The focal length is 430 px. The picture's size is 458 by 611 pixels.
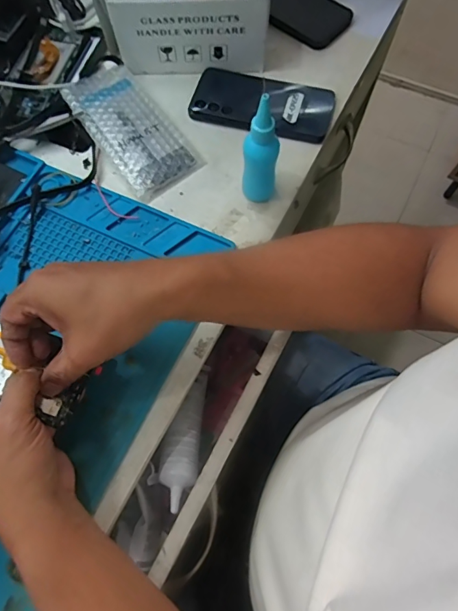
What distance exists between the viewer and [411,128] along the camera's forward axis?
4.770 ft

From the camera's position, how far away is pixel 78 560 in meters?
0.287

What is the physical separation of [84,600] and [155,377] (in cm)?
18.1

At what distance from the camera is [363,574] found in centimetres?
25.1

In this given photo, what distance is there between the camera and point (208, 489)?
386 mm

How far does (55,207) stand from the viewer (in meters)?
0.466

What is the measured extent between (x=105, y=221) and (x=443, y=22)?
4.370 feet

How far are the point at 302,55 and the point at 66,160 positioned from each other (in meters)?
0.325

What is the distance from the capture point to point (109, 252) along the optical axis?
44.8 centimetres

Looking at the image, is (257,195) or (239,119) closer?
(257,195)

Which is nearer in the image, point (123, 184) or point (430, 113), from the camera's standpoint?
point (123, 184)

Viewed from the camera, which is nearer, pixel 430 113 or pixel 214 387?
pixel 214 387

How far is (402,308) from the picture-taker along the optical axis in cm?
35.7

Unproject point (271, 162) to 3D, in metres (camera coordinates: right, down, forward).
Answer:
(0.041, -0.138, 0.422)

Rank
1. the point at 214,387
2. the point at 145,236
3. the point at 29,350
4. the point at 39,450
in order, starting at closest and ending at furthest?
the point at 39,450
the point at 29,350
the point at 145,236
the point at 214,387

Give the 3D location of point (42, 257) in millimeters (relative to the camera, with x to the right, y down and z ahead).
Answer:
(-198, -51, 444)

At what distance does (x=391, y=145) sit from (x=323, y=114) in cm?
107.7

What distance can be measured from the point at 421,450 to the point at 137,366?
0.816 ft

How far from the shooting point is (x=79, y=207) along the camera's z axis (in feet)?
1.533

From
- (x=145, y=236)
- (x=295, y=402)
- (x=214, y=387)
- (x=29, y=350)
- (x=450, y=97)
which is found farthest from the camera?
(x=450, y=97)

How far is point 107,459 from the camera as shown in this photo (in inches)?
14.56

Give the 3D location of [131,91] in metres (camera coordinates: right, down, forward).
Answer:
(-0.118, -0.256, 0.512)

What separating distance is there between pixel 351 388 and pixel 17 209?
44.6cm
